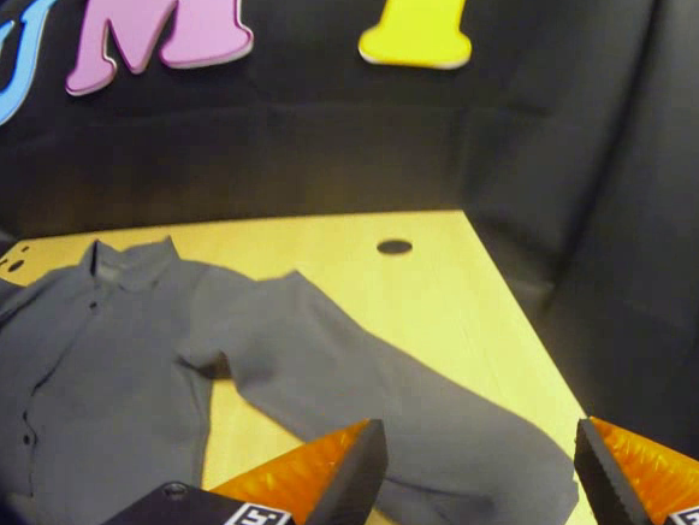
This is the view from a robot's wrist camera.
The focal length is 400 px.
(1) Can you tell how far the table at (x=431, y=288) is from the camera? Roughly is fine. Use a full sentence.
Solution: From where the picture was taken, the table at (x=431, y=288) is about 46 centimetres away.
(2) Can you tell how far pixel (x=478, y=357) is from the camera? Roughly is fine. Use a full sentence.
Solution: From where the picture was taken, pixel (x=478, y=357) is about 34 centimetres away.
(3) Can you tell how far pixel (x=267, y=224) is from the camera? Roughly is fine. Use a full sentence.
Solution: From where the picture was taken, pixel (x=267, y=224) is about 66 centimetres away.
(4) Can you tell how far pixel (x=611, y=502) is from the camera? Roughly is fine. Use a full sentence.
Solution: From where the picture was taken, pixel (x=611, y=502) is about 7 centimetres away.
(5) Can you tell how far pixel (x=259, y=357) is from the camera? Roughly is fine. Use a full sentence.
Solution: From where the picture was taken, pixel (x=259, y=357) is about 36 centimetres away.
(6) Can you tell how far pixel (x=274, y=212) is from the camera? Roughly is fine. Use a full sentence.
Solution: From where the picture was taken, pixel (x=274, y=212) is about 68 centimetres away.
